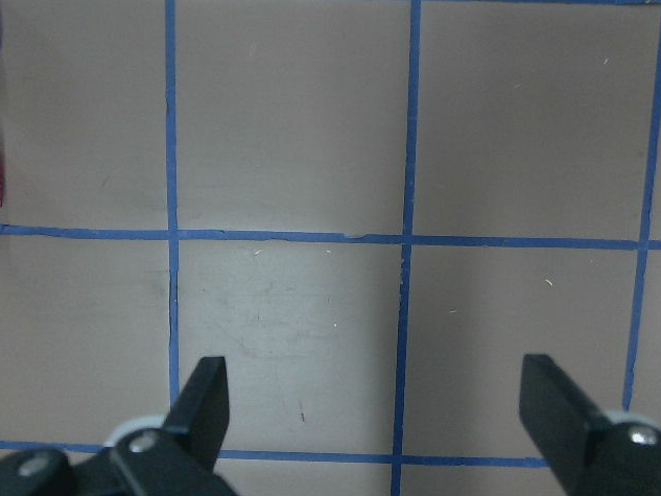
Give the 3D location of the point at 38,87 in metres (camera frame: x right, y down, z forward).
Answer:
(-0.291, -0.160, 0.488)

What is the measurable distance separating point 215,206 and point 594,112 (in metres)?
0.39

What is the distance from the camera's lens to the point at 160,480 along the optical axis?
84mm

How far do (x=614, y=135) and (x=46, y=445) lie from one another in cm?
67.5

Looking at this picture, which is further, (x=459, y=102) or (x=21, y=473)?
(x=459, y=102)

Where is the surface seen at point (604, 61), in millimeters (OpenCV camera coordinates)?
(266, -182, 468)

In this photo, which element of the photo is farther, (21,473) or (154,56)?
(154,56)

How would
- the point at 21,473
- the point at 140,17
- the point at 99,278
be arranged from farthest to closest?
the point at 99,278 > the point at 140,17 > the point at 21,473

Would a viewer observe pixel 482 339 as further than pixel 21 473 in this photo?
Yes

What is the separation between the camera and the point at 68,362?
521 mm

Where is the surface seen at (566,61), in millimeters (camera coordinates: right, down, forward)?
(229, -182, 469)

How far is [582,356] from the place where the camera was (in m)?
0.50

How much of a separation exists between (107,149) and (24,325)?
0.21 m

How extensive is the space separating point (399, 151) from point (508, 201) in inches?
4.71

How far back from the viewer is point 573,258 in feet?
1.61

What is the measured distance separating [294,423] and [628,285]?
1.227 ft

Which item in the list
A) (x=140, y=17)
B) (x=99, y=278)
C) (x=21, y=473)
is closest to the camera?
(x=21, y=473)

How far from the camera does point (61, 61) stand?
48.4 centimetres

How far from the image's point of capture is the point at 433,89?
0.48 meters

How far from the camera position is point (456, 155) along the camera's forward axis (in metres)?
0.48

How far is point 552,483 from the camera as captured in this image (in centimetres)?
52.2

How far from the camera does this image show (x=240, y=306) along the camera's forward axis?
0.51 metres

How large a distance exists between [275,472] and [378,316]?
205 millimetres
